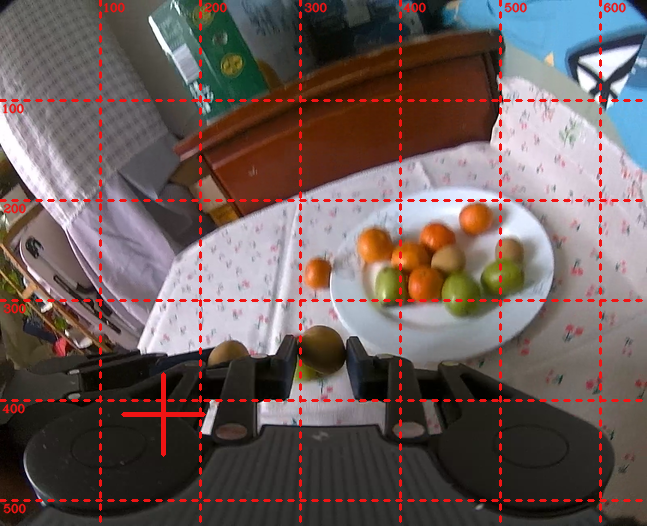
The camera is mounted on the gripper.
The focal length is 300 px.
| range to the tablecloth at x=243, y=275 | 37.3 cm |
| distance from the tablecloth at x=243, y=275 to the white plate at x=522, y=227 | 31.9 cm |
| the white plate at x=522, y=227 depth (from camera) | 22.5 cm |
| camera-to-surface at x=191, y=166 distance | 66.0 cm |
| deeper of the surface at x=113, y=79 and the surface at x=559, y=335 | the surface at x=113, y=79 |
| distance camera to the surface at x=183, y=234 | 62.5 cm |
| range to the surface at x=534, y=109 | 23.2 cm |
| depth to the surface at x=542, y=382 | 14.5 cm |
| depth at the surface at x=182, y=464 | 4.3 cm |
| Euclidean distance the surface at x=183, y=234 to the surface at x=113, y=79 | 41.7 cm |
